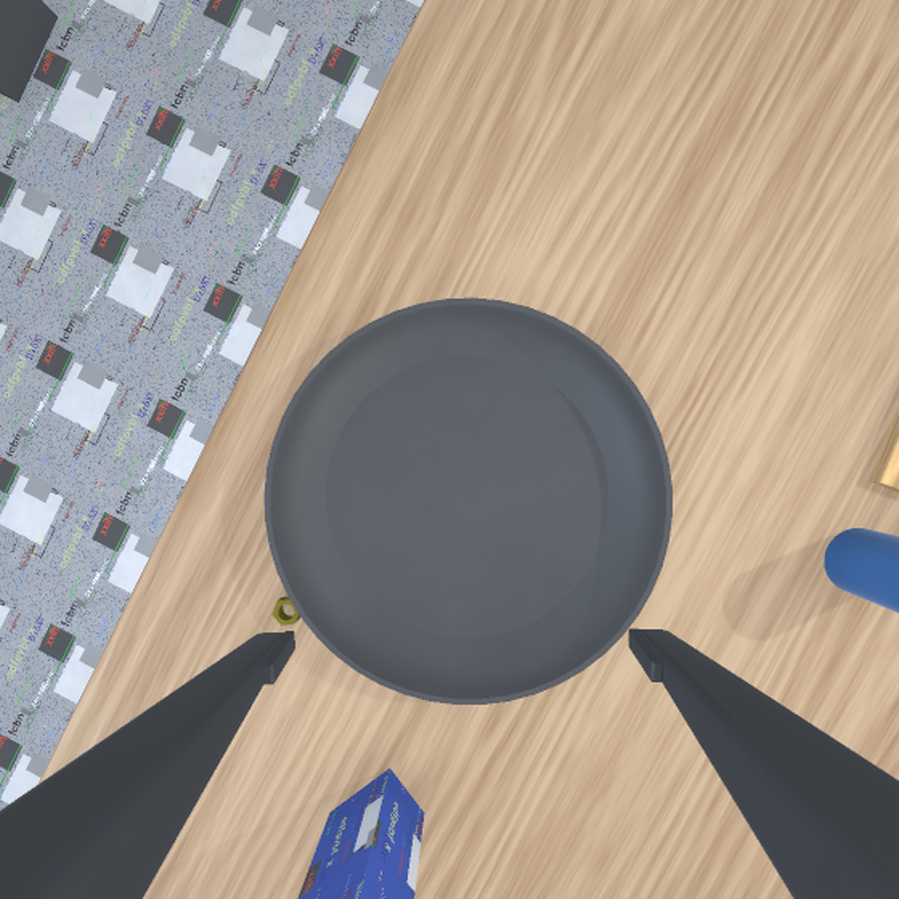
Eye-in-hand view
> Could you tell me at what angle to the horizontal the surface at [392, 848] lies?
About 90°.
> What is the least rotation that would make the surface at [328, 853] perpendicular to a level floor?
About 0°.
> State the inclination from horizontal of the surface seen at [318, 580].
About 42°.
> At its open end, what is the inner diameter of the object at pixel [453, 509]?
About 23.0 cm.
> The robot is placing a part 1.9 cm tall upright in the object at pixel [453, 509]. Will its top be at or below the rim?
Yes.
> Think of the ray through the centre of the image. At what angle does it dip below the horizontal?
About 87°.
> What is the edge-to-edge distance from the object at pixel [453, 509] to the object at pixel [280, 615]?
About 1.6 cm.
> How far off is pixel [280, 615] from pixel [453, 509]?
About 13.0 cm.
